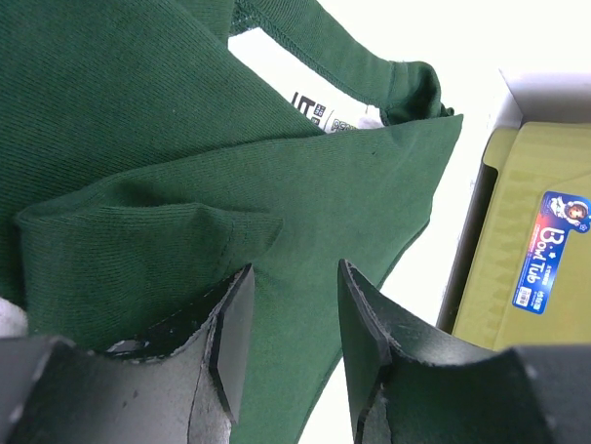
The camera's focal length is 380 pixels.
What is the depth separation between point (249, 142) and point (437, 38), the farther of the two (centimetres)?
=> 11.1 cm.
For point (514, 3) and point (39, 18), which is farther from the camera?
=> Point (514, 3).
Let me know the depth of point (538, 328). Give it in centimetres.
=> 37.4 cm.
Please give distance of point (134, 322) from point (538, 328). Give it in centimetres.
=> 39.7 cm.
